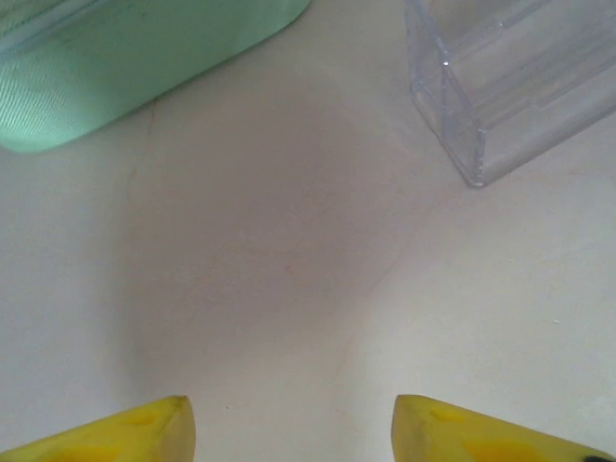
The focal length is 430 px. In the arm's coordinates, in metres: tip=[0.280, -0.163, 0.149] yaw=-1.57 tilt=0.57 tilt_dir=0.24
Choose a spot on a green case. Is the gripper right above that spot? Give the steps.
Green case: pixel (36, 73)
Where the gripper would land: (329, 349)
Gap right in the image ≈ -0.127 m
Gap up in the image ≈ 0.131 m
Image right, in the arm's axes = (cos(yaw), sin(yaw)) = (cos(-1.57), sin(-1.57)) = (0.001, -1.000)
Image up, in the arm's axes = (-sin(yaw), cos(yaw)) = (1.000, 0.001)
Move = gap right * image right + gap up * image up = -0.127 * (0.001, -1.000) + 0.131 * (1.000, 0.001) = (0.131, 0.127) m
Target = tip + move = (0.280, -0.163) + (0.131, 0.127) = (0.411, -0.036) m
Length of the move = sqrt(0.131^2 + 0.127^2) = 0.182 m
Lined up (within 0.02 m)? 0.182 >= 0.02, so no
